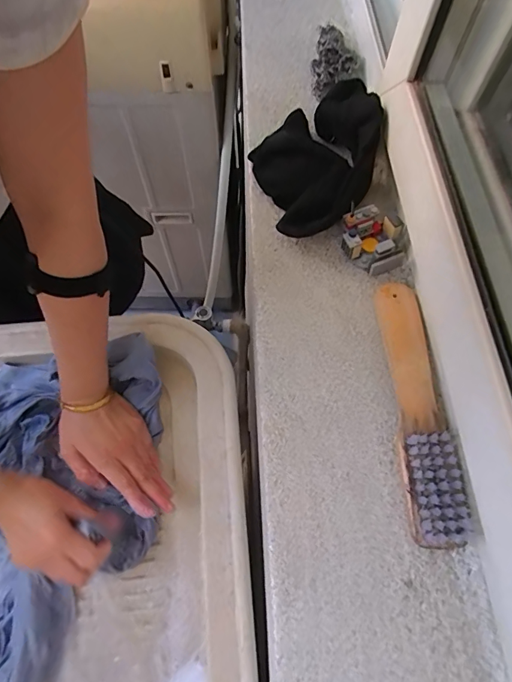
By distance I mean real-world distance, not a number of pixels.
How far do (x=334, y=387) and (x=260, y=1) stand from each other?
1.754 ft

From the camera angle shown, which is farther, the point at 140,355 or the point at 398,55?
the point at 140,355

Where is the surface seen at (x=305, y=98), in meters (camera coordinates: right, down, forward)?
(0.056, -0.279, 0.492)

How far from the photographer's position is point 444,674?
10.66 inches

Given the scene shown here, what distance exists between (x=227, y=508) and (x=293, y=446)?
0.483ft

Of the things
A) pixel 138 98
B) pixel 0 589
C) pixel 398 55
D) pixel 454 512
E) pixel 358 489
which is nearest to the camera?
pixel 454 512

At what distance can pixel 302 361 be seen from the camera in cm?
36.4

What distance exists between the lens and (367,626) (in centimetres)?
28.5

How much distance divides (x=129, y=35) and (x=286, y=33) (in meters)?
0.244

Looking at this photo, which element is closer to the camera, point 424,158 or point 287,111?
point 424,158

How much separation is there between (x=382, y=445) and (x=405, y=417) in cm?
3.0

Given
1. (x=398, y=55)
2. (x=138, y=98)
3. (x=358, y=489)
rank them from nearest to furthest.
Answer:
(x=358, y=489) < (x=398, y=55) < (x=138, y=98)

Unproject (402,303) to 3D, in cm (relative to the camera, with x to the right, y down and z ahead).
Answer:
(12.7, -3.3, 37.1)

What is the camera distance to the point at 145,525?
0.492 metres

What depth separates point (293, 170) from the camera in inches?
16.50

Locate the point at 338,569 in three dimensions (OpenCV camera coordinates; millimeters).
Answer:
(57, 158, 299)

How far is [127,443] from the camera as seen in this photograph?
47.4 centimetres

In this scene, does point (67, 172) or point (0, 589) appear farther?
point (0, 589)

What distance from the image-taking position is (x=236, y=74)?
0.701 metres

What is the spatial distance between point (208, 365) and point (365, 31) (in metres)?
0.415

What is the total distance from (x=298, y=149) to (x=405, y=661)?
420 millimetres

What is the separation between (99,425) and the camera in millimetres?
473

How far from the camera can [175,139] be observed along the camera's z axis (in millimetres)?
751
